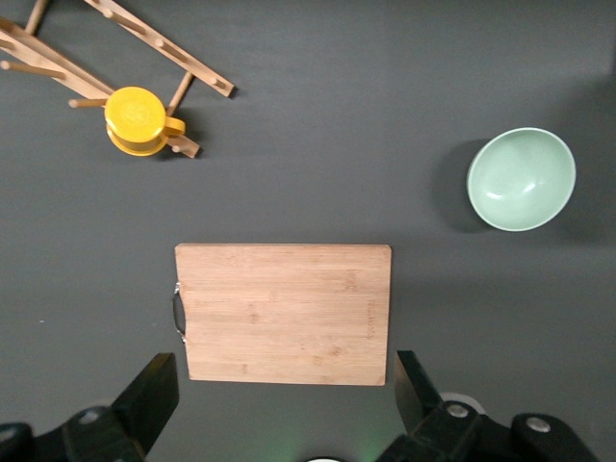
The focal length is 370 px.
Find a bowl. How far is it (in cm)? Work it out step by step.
Location: (521, 179)
Opposite edges: (486, 144), (557, 214)
Apparent span = √((557 - 486)² + (214 - 144)²) = 100 px
Physical span ≈ 13.1 cm
Distance from the camera = focal length × physical span / apparent span = 370 × 13.1 / 100 = 48.5 cm
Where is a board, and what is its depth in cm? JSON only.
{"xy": [284, 314], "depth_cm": 59.4}
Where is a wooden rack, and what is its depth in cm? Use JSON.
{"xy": [57, 64], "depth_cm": 50.4}
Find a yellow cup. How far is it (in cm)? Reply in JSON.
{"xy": [138, 120], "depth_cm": 44.4}
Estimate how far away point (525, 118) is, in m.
0.516
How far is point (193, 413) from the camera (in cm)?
66.5
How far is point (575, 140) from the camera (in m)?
0.519
